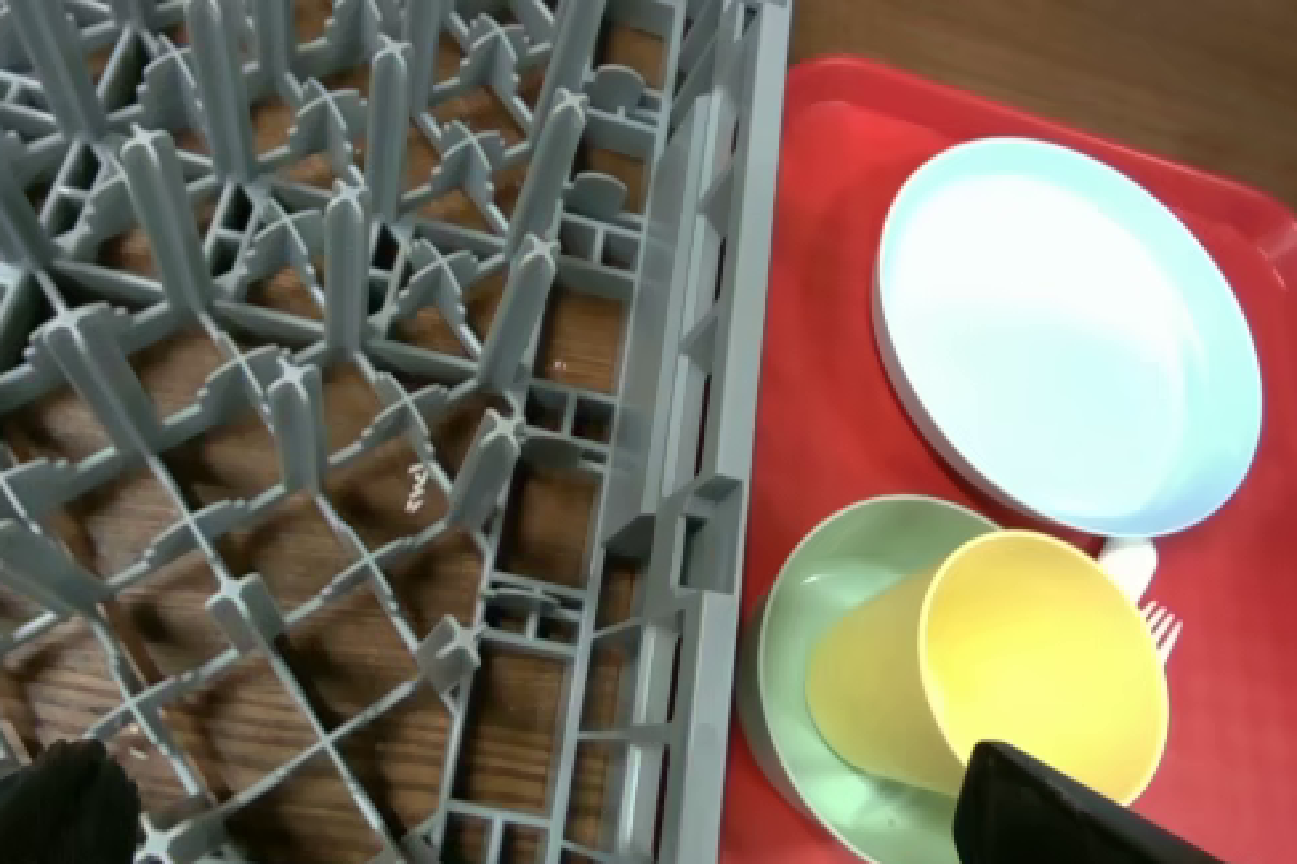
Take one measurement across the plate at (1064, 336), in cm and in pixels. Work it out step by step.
Physical span ≈ 18.1 cm
Edges: (892, 209), (1245, 474)
Apparent span = √((1245 - 892)² + (474 - 209)²) = 441 px
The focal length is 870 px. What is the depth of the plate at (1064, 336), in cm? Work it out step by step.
Distance = focal length × physical span / apparent span = 870 × 18.1 / 441 = 35.7 cm
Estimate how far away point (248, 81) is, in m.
0.32
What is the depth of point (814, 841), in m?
0.29
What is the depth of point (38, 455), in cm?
27.3
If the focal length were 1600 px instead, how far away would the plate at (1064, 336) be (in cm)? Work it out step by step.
Distance = focal length × physical span / apparent span = 1600 × 18.1 / 441 = 65.7 cm
